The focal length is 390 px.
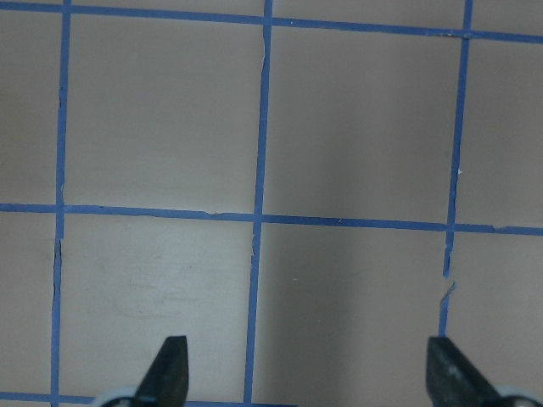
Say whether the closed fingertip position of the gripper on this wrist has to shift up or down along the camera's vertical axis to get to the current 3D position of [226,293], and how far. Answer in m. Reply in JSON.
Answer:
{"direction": "down", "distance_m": 0.053}

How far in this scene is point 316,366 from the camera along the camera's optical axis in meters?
0.495

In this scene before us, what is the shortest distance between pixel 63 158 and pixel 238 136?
214 mm

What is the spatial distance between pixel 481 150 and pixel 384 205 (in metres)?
0.138

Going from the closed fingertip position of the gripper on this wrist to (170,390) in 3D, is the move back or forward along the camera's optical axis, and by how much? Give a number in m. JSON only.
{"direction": "back", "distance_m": 0.038}

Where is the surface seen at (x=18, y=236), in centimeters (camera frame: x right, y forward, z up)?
(-31.1, 47.8, -3.8)

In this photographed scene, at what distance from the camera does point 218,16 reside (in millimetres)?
473

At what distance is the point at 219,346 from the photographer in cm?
49.1

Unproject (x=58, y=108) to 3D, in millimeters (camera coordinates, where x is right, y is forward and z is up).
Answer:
(-260, 473, 116)

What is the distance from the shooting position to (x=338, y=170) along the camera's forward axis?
0.485m

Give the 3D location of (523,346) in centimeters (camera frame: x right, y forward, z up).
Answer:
(31.8, 50.0, -18.1)

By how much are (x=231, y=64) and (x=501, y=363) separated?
1.664ft

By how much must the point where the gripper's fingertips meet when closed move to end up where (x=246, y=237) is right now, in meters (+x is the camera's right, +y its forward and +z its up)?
(-0.046, 0.326, 0.017)

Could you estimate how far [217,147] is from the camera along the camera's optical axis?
480mm

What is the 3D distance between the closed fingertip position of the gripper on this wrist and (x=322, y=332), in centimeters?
35.2

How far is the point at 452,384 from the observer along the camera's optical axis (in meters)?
0.124

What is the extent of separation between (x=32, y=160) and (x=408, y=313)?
1.636 feet

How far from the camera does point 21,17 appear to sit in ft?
1.530

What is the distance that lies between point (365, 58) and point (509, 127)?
19.9 centimetres

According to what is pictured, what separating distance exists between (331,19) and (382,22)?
6.2cm

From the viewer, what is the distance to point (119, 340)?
0.487 metres

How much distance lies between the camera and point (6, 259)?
47.9 cm
